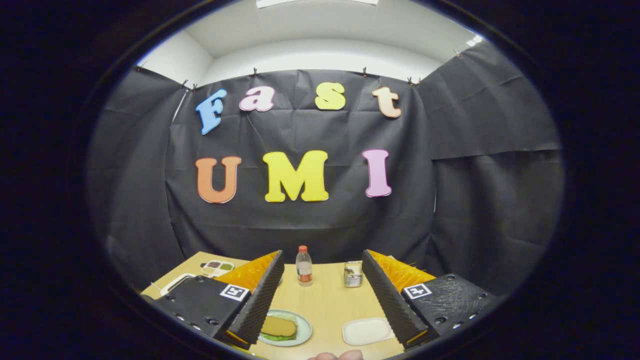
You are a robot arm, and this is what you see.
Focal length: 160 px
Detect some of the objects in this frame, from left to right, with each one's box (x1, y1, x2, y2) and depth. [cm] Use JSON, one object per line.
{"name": "black curtain", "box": [166, 70, 434, 268], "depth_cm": 90.5}
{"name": "orange letter", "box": [195, 156, 241, 204], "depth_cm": 80.0}
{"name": "blue letter", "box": [196, 89, 227, 135], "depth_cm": 77.0}
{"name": "pink letter", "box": [239, 86, 275, 112], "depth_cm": 83.7}
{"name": "yellow letter", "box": [263, 150, 328, 202], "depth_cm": 88.9}
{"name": "plastic bottle", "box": [296, 246, 312, 286], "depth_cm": 53.2}
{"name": "yellow letter", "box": [315, 82, 346, 110], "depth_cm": 88.8}
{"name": "metal tin can", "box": [344, 261, 363, 288], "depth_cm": 55.3}
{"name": "pink letter", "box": [362, 150, 392, 197], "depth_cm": 91.0}
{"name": "orange letter", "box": [372, 86, 402, 118], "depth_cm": 91.5}

